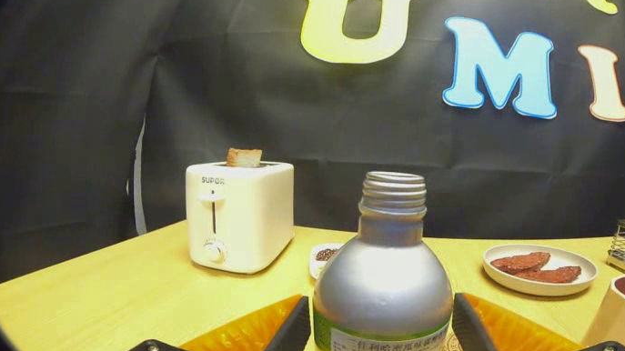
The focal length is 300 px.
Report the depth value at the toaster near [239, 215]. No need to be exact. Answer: 37 centimeters
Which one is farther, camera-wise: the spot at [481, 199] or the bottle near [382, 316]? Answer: the spot at [481, 199]
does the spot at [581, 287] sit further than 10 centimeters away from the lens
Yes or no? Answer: yes
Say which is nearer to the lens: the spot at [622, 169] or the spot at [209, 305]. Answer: the spot at [209, 305]
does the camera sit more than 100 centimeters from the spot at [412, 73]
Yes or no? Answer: no
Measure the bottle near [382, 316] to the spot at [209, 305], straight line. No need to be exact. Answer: 27 centimeters
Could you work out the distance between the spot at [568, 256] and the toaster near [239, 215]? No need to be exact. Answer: 53 centimeters
